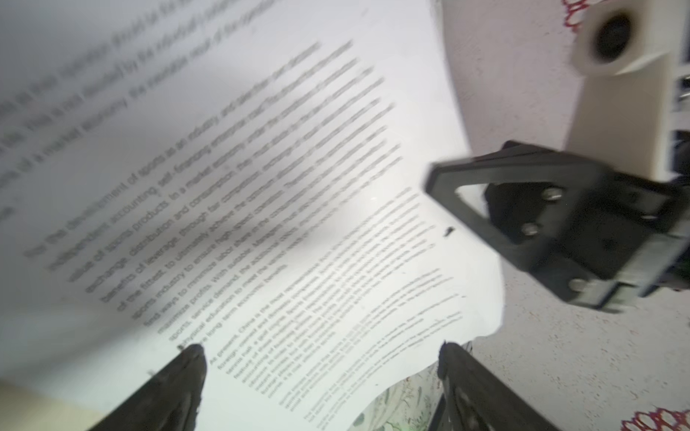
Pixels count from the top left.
I want the one farther from the camera, the surface at column 556, row 111 or the surface at column 568, row 267. The surface at column 556, row 111
At what distance from the camera does the surface at column 375, row 216 appear? No need to be exact. 149 mm
what is distance of the surface at column 60, row 362 to the camera
No need to be exact. 86 mm
Depth-wise, which is further back, the surface at column 538, row 380 or the surface at column 322, row 81? The surface at column 538, row 380
Looking at this photo, what's the depth of the surface at column 163, row 397? No need to be exact. 65 mm
